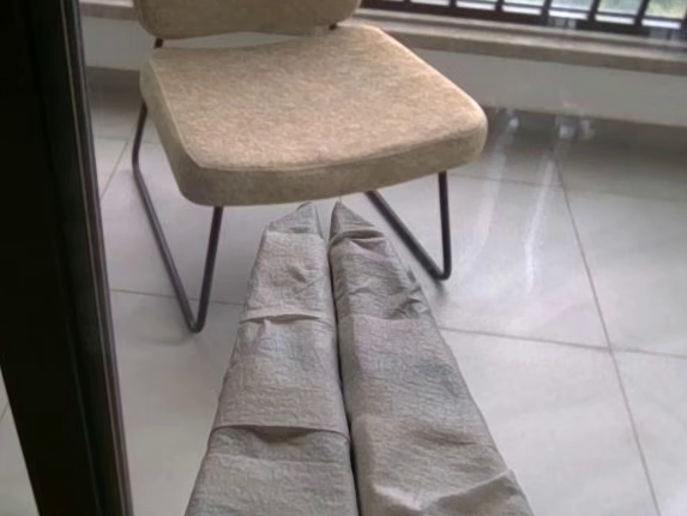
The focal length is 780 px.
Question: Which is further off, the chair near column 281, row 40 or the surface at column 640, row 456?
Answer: The chair near column 281, row 40

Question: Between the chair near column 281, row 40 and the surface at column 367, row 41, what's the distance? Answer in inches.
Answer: About 7.5 inches

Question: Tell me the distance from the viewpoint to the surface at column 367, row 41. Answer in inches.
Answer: About 68.2 inches

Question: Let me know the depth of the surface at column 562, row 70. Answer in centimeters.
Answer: About 206.6 centimeters

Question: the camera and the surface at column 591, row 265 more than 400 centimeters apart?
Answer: No

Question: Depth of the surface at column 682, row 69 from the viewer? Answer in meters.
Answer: About 2.060 meters

